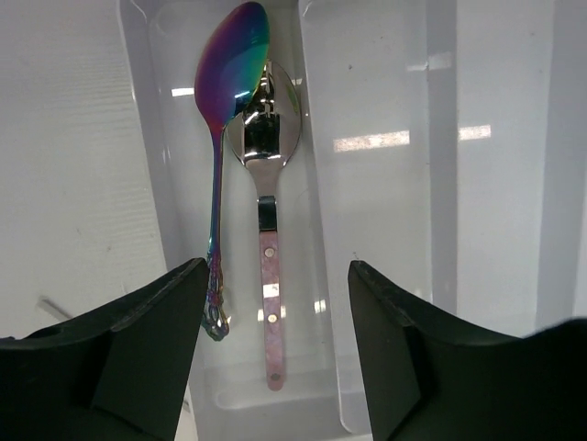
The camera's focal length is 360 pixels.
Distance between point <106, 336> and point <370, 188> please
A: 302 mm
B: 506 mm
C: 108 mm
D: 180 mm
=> D
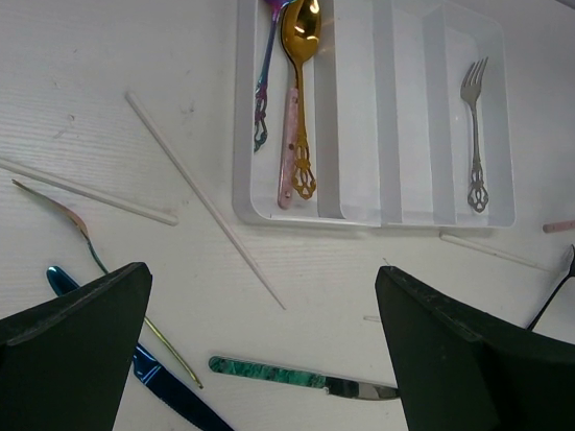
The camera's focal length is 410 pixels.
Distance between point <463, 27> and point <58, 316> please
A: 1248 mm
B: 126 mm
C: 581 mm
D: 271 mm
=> C
